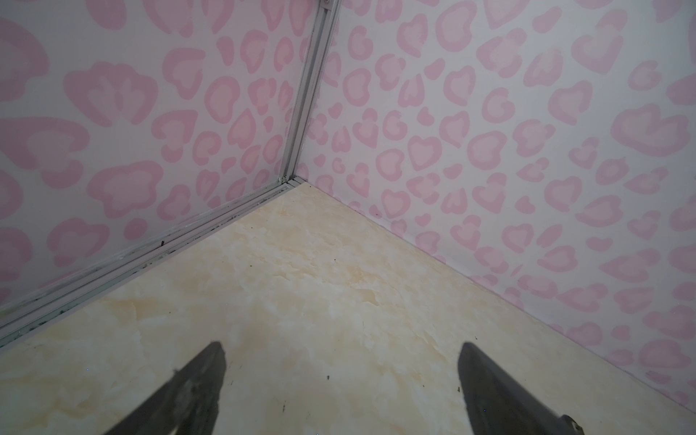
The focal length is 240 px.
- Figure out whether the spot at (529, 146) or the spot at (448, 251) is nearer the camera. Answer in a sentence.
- The closer one is the spot at (529, 146).
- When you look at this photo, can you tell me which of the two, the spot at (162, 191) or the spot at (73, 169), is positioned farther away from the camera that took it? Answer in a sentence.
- That would be the spot at (162, 191).
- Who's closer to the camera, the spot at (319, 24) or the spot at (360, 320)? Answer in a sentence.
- The spot at (360, 320) is closer.
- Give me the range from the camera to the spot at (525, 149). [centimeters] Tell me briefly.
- Looks like 47.0 cm.
